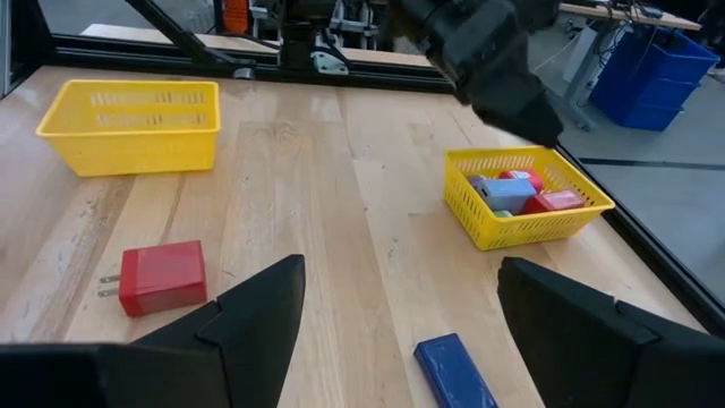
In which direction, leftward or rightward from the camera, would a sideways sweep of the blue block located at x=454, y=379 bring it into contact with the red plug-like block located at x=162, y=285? leftward
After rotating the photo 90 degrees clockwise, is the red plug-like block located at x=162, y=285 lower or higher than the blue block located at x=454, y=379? higher
